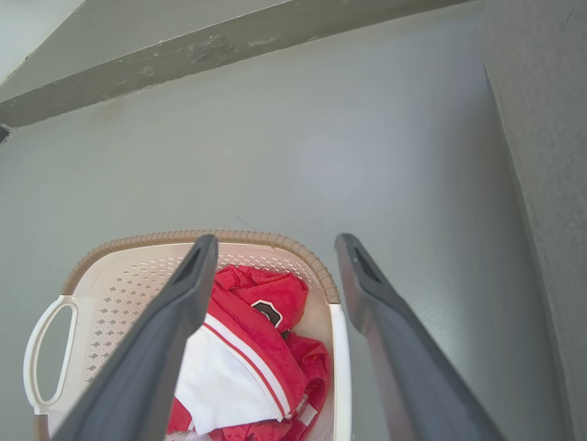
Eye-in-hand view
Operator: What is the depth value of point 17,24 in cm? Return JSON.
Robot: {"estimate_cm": 55.0}
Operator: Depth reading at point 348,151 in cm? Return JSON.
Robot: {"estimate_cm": 40.9}
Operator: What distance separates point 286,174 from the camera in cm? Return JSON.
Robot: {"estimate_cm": 42.3}
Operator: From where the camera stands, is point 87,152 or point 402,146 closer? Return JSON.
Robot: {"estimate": "point 402,146"}
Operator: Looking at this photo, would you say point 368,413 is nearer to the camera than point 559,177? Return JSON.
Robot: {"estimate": false}
